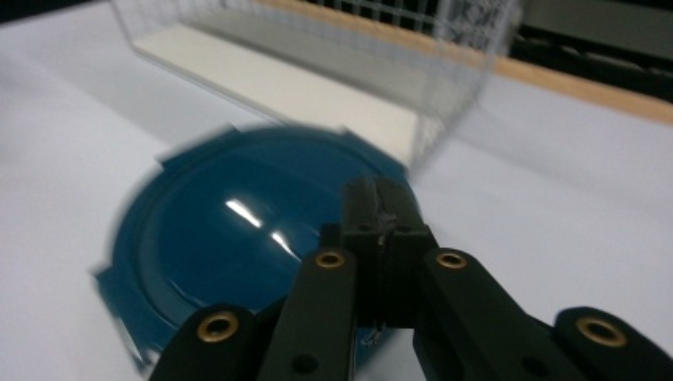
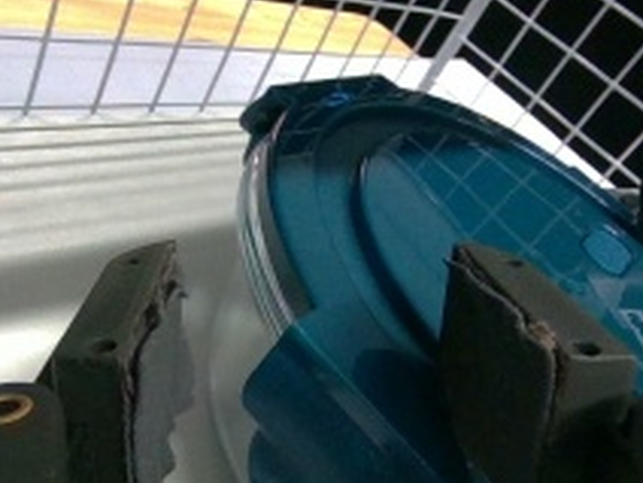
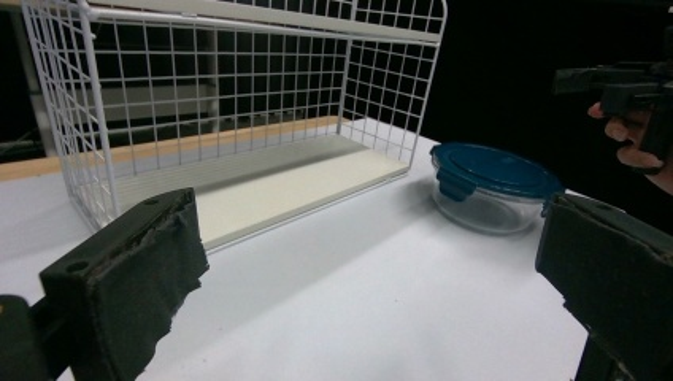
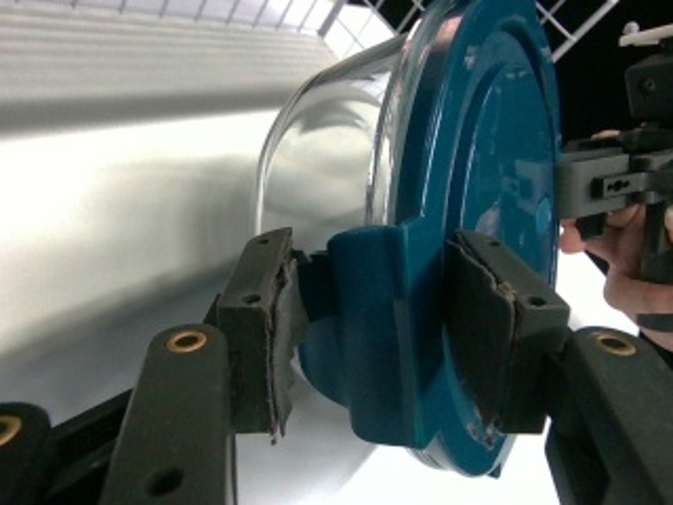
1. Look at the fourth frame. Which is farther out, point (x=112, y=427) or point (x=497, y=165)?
point (x=497, y=165)
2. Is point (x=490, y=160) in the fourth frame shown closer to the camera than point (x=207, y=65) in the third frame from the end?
Yes.
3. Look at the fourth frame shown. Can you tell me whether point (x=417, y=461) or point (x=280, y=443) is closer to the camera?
point (x=280, y=443)
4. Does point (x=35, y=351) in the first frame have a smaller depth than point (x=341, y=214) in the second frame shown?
No.
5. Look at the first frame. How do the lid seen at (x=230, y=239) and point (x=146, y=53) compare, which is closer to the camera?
lid seen at (x=230, y=239)
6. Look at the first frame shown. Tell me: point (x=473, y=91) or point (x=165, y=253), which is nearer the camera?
point (x=165, y=253)
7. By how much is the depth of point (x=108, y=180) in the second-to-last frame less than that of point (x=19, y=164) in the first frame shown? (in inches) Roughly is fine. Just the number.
3
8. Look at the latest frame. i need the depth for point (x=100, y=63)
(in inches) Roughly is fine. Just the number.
8
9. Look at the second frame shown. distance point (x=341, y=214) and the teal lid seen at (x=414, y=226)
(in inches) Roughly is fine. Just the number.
1
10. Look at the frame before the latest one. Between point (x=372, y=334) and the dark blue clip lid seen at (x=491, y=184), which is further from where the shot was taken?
dark blue clip lid seen at (x=491, y=184)
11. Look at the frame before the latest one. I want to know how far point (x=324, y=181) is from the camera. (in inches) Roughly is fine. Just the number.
17
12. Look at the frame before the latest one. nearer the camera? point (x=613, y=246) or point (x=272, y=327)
point (x=613, y=246)
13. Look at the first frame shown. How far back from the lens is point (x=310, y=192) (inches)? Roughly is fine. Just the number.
7
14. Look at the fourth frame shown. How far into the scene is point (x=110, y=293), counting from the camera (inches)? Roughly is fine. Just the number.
6
